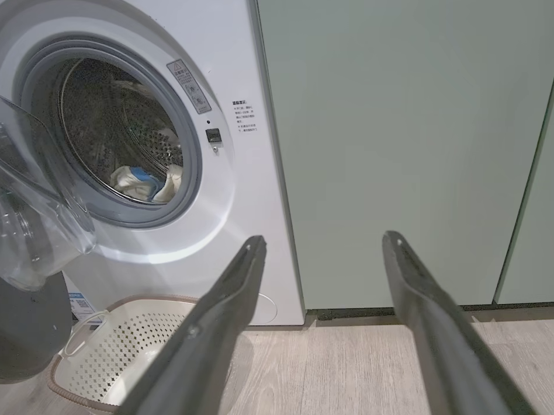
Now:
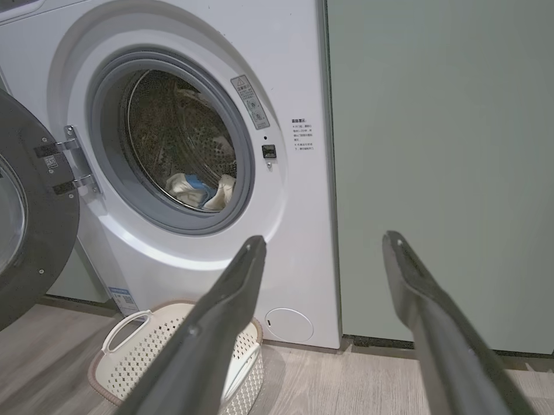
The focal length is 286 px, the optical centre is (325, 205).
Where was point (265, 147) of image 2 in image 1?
[208, 132]
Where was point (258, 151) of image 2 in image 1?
[202, 136]
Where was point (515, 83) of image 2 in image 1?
[434, 59]
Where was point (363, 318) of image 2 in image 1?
[325, 292]
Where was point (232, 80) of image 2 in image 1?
[168, 65]
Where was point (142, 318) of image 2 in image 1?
[98, 318]
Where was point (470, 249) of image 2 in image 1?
[410, 215]
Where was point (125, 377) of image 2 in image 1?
[88, 380]
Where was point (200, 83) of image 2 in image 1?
[136, 70]
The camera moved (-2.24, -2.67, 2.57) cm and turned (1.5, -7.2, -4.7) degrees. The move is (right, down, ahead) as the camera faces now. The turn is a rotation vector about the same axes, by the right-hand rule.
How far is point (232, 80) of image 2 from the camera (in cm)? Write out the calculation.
In image 1: (168, 65)
Lens distortion: small
Without the rotation = (168, 65) rotated by (-1.5, 7.2, 4.7) degrees = (224, 71)
Parallax in y = 71 - 80 = -9 px, too small to triangulate
Depth ≈ 42.2 cm
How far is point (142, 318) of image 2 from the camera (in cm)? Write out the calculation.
In image 1: (98, 318)
Lens distortion: too large to triangulate
Depth ≈ 61.0 cm
